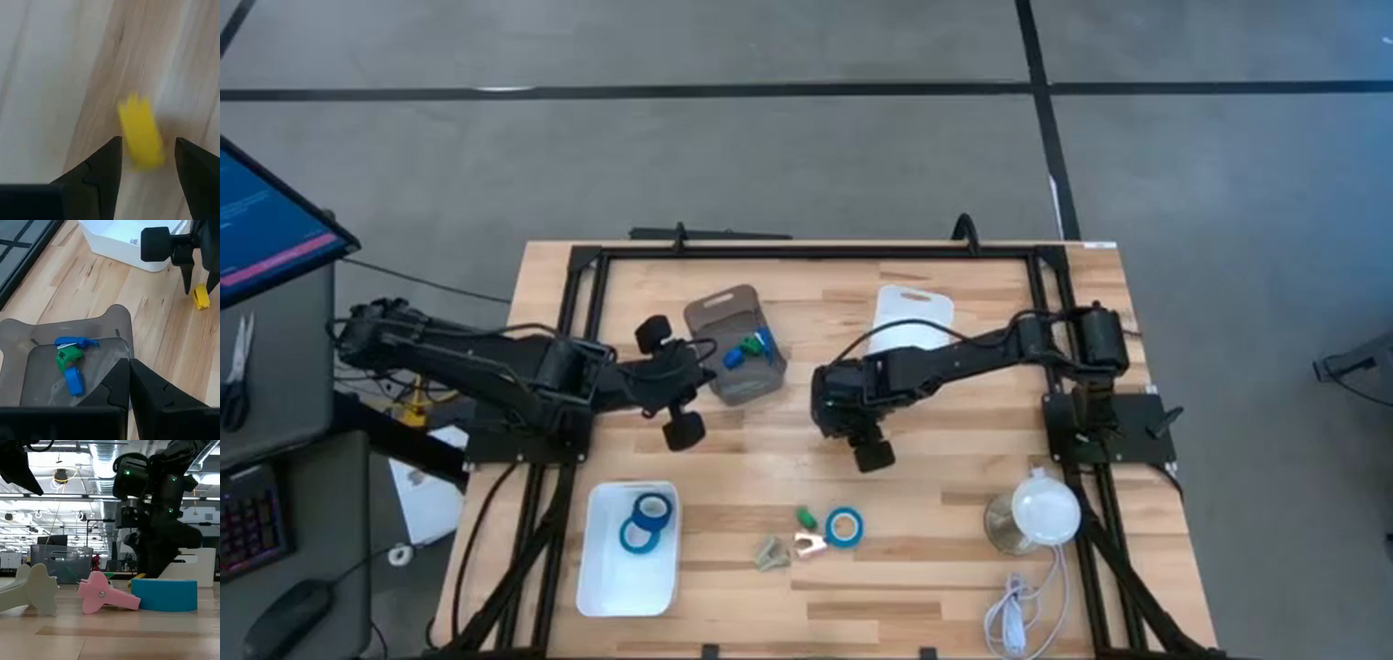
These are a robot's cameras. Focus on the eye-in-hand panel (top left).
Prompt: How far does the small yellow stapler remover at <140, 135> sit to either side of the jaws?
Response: Left 0.005 metres

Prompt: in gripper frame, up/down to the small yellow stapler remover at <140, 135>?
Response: Up 0.006 metres

